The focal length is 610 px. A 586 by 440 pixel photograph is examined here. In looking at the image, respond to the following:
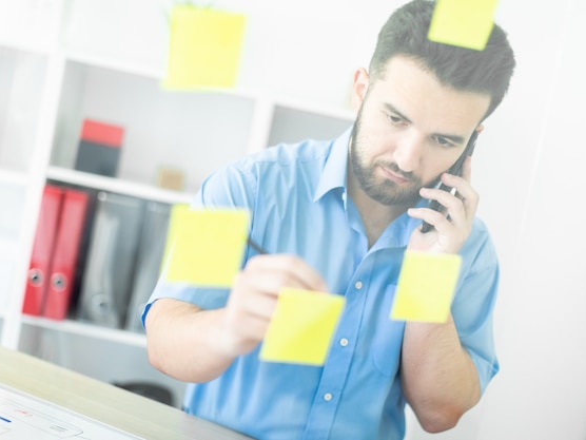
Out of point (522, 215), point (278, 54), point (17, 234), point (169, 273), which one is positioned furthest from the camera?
point (17, 234)

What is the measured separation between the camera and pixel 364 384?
0.84 meters

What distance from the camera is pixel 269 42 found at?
1069mm

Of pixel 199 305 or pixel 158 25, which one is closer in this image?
pixel 199 305

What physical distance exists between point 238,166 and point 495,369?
0.50 meters

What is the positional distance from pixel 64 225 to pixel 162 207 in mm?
274

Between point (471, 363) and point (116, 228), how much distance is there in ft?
2.57

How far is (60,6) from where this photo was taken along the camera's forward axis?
4.47ft

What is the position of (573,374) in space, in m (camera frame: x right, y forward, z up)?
(0.44, 0.95, -0.24)

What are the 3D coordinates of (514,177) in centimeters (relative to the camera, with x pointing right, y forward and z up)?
(33, 91, 6)

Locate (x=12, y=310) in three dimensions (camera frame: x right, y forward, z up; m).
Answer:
(-0.63, 1.37, -0.20)

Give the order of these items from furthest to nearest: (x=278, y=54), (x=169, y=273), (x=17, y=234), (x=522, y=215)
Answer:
1. (x=17, y=234)
2. (x=278, y=54)
3. (x=522, y=215)
4. (x=169, y=273)

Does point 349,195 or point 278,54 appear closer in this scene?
point 349,195

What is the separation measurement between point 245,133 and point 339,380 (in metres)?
0.62

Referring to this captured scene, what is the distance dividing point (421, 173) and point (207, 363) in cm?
36

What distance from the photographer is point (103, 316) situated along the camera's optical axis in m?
1.32

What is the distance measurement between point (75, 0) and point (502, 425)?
1194 mm

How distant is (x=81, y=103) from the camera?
4.33 ft

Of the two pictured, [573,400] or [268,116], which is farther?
[268,116]

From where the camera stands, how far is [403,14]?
81 centimetres

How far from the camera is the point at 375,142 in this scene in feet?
2.60

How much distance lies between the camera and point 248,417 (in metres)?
0.83

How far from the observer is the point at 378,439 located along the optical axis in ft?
2.85
